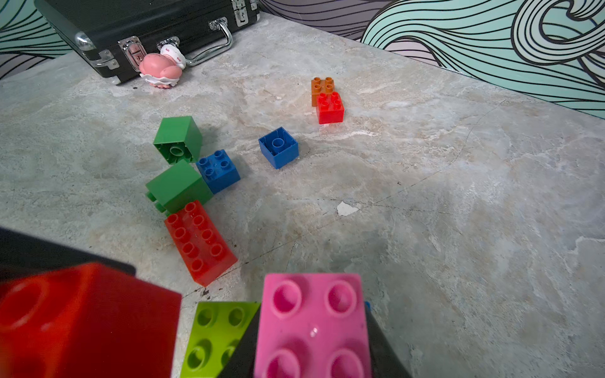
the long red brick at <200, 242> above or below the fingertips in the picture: above
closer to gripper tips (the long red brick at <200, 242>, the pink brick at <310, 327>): pink brick
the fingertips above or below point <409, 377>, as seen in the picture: above
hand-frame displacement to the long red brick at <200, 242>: left: 3.6 inches, down: 1.2 inches, forward: 3.0 inches
